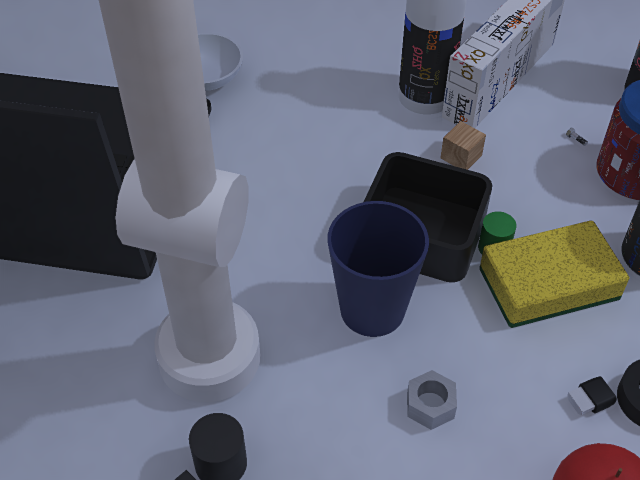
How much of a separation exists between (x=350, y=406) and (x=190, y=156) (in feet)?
0.960

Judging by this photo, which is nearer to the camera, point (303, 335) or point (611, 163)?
point (303, 335)

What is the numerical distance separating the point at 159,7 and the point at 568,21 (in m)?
0.725

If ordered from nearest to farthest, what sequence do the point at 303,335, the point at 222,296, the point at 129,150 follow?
the point at 222,296 → the point at 303,335 → the point at 129,150

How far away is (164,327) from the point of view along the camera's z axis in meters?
0.780

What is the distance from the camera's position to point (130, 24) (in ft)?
1.612

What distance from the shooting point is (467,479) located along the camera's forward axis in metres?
0.732

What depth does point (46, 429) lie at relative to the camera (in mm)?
759

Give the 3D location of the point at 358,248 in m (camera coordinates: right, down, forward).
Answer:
(0.034, 0.007, 0.811)

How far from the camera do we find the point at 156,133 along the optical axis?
1.819 feet

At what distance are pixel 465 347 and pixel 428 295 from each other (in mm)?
62

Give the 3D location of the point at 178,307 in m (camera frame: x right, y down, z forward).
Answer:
(-0.107, 0.051, 0.702)

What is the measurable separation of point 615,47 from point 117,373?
0.665 meters

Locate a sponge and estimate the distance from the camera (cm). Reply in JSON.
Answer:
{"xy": [552, 273], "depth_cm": 81.8}

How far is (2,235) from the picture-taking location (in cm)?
82.9

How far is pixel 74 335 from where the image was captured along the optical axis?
81.6 centimetres

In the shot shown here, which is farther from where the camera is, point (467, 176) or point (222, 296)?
point (467, 176)

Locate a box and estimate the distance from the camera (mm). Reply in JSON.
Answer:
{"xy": [498, 57], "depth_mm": 930}

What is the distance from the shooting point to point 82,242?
814 mm
